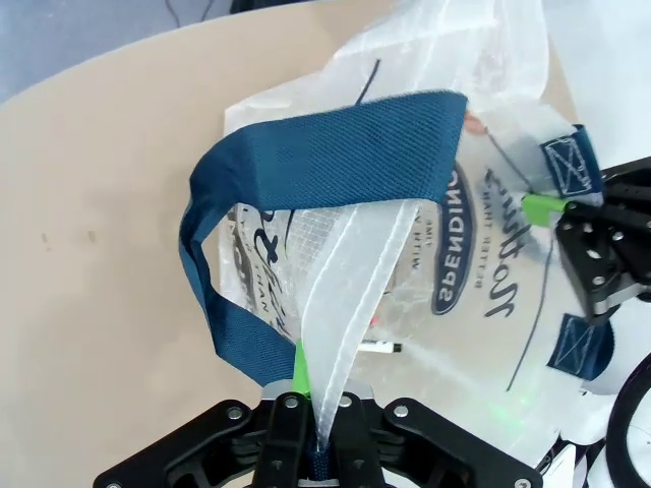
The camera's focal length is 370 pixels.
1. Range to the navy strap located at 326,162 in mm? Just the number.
106
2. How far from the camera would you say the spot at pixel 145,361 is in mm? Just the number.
359
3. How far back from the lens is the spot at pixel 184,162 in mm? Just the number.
356
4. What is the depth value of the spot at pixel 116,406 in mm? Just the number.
348
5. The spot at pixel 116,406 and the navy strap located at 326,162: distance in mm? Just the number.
396
